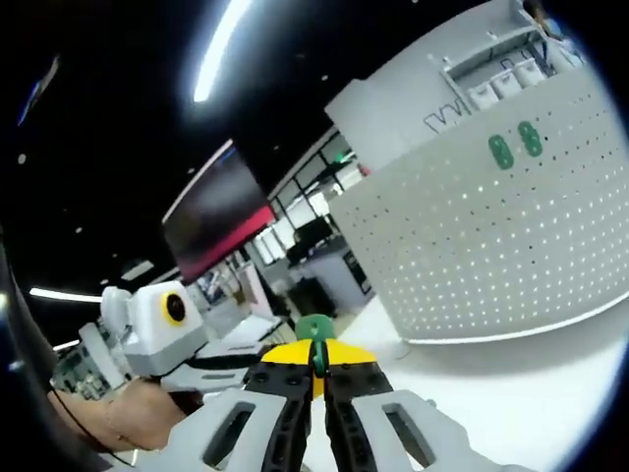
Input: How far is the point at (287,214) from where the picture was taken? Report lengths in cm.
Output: 547.4 cm or so.
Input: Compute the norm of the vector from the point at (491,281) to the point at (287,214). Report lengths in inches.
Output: Around 213.0 in, point to point.
